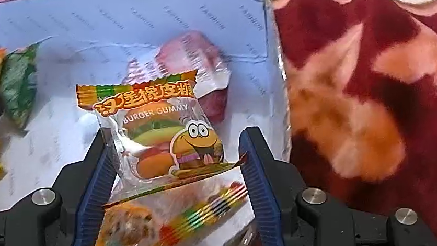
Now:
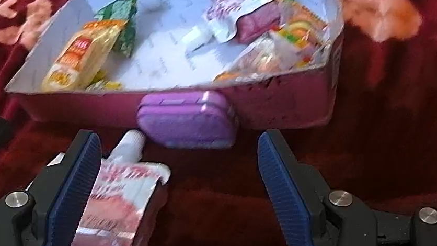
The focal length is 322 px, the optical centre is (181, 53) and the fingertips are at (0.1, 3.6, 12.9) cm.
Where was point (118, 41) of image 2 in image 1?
[9, 108]
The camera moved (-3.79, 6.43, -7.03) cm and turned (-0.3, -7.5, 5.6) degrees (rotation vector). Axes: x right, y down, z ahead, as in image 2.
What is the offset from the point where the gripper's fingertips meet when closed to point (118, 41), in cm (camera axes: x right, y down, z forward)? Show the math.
Match in image 1: (9, 108)
Lens distortion: too large to triangulate
Depth by eye ≈ 31.1 cm
Right of the camera = (x - centre x) × depth / focal length = (118 - 181) × 31.1 / 322 = -6.1 cm
Down from the camera = (y - centre y) × depth / focal length = (41 - 53) × 31.1 / 322 = -1.2 cm
From the fingertips = (right, down, depth) - fingertips = (-6.1, -1.2, 31.1) - (0.1, 3.6, 12.9) = (-6.2, -4.8, 18.2) cm
Between the fingers? no
